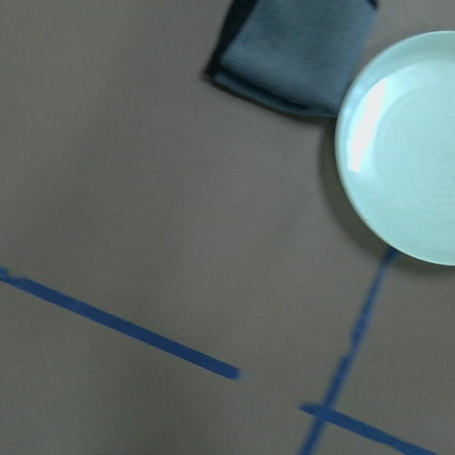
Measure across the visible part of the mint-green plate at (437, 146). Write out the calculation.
True size ≈ 18.2 cm
Edge pixels: (423, 33), (423, 261)
Size in pixels = 261 - 33 = 228 px
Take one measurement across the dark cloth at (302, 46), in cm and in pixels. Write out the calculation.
True size ≈ 11.1 cm
Edge pixels: (225, 17), (357, 67)
Size in pixels = √((357 - 225)² + (67 - 17)²) = 141 px
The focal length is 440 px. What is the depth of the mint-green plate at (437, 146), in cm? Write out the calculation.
Distance from the camera = focal length × true size / size in pixels = 440 × 18.2 / 228 = 35.1 cm
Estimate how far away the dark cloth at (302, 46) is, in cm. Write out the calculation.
Distance from the camera = focal length × true size / size in pixels = 440 × 11.1 / 141 = 34.6 cm
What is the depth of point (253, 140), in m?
0.349
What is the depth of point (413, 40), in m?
0.349
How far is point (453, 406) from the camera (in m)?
0.342
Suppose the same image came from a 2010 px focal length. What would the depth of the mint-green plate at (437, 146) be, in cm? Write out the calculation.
Distance from the camera = focal length × true size / size in pixels = 2010 × 18.2 / 228 = 160.4 cm
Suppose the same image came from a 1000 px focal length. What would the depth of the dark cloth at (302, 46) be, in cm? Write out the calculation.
Distance from the camera = focal length × true size / size in pixels = 1000 × 11.1 / 141 = 78.7 cm
